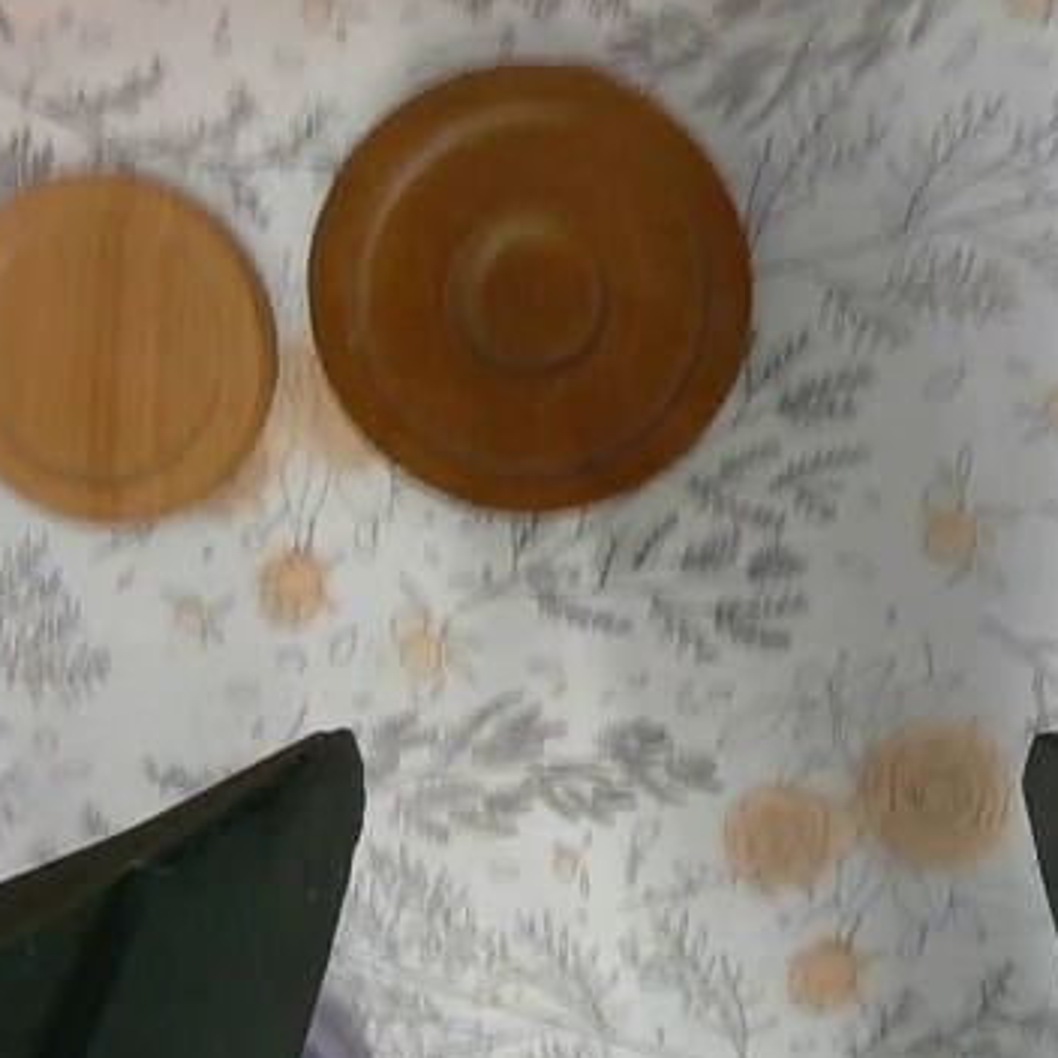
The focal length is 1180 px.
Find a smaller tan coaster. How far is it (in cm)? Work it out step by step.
Pixel: (103, 341)
Opposite edges: (106, 178), (106, 518)
Apparent span = 518 - 178 = 340 px
Actual span ~ 8.6 cm
Depth = focal length * actual span / apparent span = 1180 * 8.6 / 340 = 29.8 cm
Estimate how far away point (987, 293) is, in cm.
28.6
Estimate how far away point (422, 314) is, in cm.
29.0
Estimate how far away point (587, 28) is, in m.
0.29
